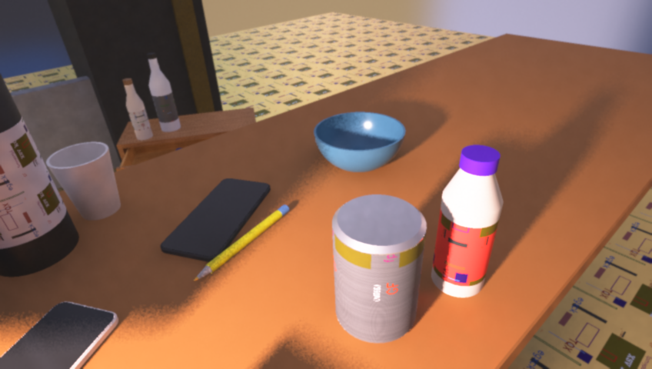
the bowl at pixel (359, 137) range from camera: 642mm
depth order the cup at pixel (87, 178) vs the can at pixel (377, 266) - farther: the cup
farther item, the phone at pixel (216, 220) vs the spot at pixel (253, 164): the spot at pixel (253, 164)
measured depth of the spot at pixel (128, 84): 1452mm
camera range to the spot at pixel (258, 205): 521mm
